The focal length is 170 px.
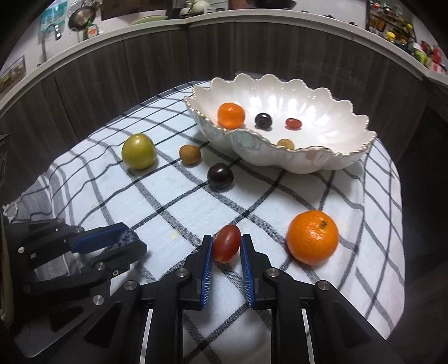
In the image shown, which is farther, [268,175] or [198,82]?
[198,82]

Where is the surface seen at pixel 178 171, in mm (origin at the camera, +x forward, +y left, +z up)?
(208, 60, 28)

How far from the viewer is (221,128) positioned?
0.158 meters

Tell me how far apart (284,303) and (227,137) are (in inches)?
5.63

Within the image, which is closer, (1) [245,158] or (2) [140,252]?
(2) [140,252]

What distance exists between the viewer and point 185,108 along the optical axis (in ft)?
1.086

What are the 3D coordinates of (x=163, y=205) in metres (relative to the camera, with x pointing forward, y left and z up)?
(0.173, 0.067, -0.013)

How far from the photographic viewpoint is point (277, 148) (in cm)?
13.9

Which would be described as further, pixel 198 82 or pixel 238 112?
pixel 198 82

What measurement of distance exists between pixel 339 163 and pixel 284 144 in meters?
0.076

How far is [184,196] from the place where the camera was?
182 mm

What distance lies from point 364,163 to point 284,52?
2.347 ft

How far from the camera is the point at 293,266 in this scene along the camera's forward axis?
5.06 inches

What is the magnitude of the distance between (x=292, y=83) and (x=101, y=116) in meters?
0.907

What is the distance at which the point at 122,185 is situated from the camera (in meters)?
0.192

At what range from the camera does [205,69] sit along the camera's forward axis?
0.889 metres

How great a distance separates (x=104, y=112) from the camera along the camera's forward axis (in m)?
0.671
